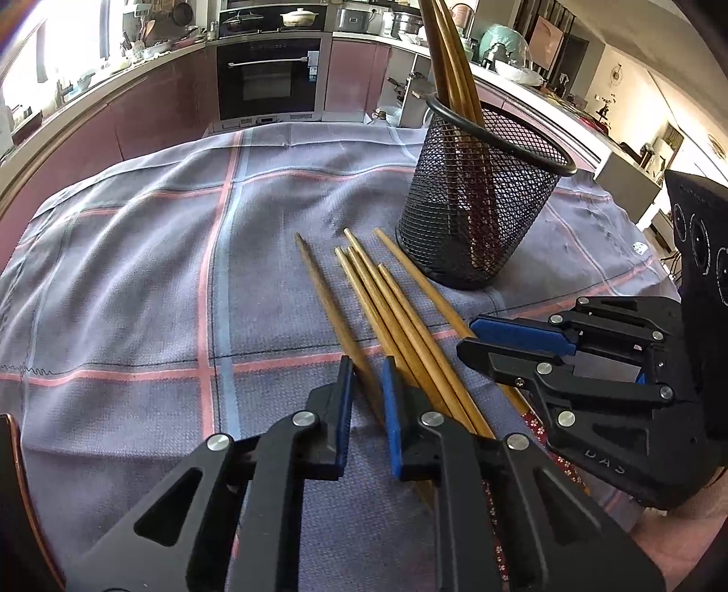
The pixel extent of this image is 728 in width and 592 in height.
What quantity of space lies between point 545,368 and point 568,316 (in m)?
0.041

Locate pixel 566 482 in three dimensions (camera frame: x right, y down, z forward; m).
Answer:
(0.051, 0.047, 0.044)

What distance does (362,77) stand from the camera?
1.688 m

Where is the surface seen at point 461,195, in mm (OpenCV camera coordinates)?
(47, -49, 127)

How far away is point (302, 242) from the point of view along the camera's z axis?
169 mm

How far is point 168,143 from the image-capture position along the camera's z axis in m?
0.959

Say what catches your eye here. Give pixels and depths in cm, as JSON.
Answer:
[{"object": "tablecloth", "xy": [137, 273], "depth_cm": 13.1}]

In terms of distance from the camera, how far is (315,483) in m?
0.096

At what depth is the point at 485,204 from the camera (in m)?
0.123

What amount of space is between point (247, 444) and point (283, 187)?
0.586ft

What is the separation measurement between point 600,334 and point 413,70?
1.699m

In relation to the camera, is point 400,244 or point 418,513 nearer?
point 418,513

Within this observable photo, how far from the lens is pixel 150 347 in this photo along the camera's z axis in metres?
0.111

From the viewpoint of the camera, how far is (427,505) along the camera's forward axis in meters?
0.095

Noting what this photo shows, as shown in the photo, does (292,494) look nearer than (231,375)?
Yes

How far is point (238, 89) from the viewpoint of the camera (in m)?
1.504

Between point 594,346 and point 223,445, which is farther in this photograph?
point 594,346

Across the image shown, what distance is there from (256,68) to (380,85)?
3.062ft
